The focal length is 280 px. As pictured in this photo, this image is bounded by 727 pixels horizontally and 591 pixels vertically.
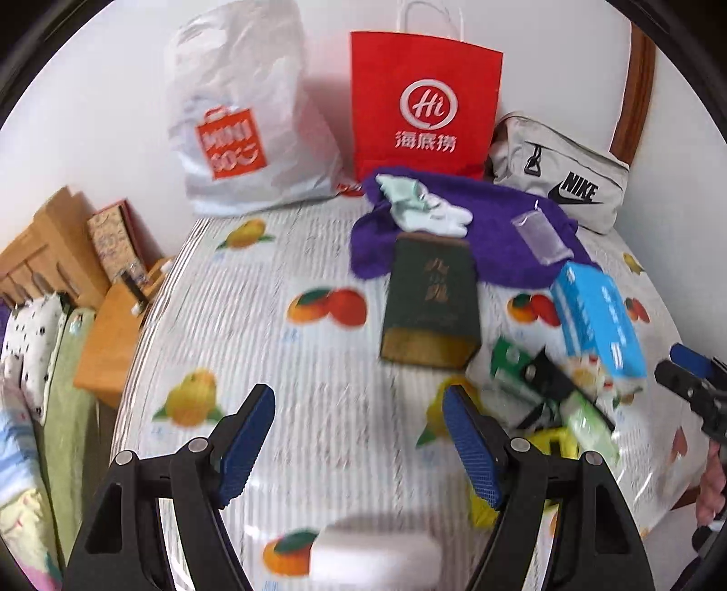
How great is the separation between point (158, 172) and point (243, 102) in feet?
1.239

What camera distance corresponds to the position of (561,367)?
0.219 m

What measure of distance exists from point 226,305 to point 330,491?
0.223 m

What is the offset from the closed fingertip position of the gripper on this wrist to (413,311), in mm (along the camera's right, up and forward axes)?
(43, 38, 83)

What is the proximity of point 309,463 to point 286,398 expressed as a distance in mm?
61

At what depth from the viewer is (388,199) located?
359 mm

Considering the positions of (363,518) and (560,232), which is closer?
(363,518)

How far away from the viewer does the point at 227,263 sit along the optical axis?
33.3cm

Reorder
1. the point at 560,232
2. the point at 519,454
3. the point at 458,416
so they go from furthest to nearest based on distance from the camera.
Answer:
1. the point at 560,232
2. the point at 458,416
3. the point at 519,454

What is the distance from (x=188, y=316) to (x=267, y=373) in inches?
5.18

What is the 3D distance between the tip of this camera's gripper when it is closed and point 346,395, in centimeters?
11.2

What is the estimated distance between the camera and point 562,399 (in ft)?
0.691

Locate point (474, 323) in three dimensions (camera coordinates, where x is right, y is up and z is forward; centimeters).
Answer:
(9.1, -0.6, 20.6)

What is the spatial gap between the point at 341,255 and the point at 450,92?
0.986 feet

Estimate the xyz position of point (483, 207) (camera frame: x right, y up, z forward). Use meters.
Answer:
(0.209, 0.181, 0.409)

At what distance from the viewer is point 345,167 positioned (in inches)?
17.15

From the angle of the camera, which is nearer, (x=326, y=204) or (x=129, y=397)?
(x=129, y=397)

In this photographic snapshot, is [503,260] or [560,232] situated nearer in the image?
[503,260]

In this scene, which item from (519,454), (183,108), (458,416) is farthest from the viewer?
(183,108)

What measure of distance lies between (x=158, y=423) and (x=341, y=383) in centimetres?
18.9

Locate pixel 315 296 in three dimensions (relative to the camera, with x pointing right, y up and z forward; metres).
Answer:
(-0.047, 0.021, 0.300)

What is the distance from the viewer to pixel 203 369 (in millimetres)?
246

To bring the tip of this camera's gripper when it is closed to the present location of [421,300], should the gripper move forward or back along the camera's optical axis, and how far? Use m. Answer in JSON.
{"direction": "forward", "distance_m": 0.088}

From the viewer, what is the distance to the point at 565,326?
0.268 m

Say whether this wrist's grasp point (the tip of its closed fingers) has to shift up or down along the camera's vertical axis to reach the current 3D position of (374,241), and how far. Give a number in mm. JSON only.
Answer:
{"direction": "up", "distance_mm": 113}

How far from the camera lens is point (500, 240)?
36.0 cm

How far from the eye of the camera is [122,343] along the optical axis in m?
0.453
